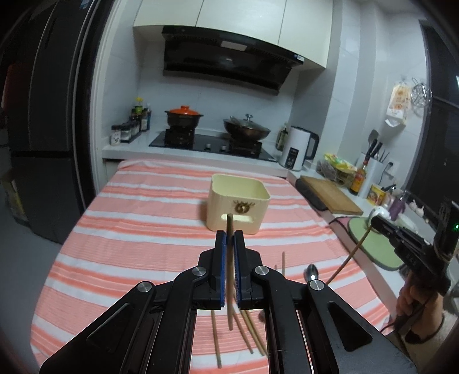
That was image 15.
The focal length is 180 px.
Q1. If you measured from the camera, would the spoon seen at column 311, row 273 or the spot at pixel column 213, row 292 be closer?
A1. the spot at pixel column 213, row 292

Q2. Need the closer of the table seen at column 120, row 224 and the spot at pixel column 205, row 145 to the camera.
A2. the table seen at column 120, row 224

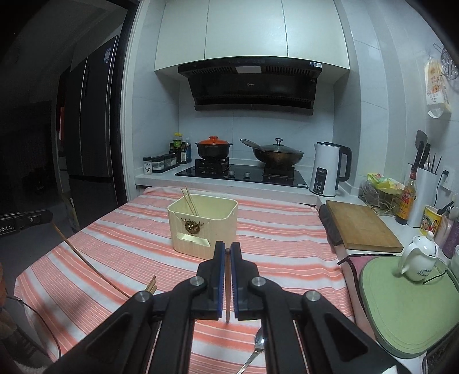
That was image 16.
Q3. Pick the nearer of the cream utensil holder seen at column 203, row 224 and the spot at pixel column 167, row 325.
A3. the spot at pixel column 167, row 325

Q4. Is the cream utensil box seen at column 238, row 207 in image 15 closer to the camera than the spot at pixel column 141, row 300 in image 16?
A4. nope

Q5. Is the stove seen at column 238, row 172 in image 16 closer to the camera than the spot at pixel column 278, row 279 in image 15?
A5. nope

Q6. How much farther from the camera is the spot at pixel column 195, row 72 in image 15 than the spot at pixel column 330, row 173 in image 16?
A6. 34.8 cm

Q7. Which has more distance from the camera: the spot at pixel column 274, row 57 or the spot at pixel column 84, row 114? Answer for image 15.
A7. the spot at pixel column 274, row 57

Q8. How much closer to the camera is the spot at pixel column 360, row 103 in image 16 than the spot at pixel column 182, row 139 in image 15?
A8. 43.2 cm

